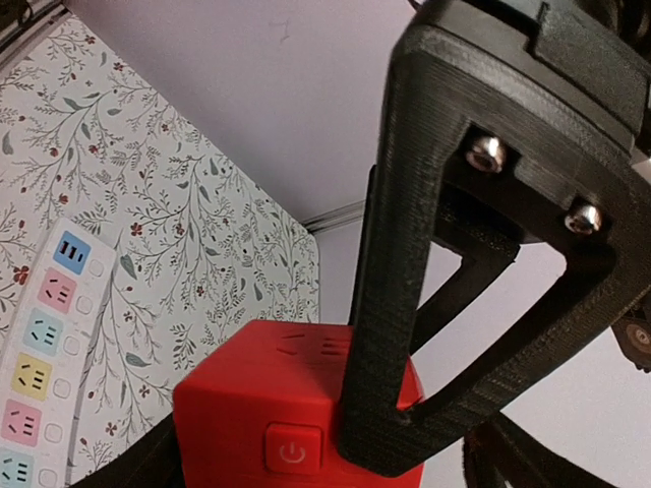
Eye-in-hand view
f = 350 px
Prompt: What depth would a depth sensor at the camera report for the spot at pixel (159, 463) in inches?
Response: 2.6

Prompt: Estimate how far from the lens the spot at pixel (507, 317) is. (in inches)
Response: 21.9

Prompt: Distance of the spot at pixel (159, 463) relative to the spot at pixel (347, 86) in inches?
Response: 22.9

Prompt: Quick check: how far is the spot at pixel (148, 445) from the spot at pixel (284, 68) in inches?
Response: 21.9

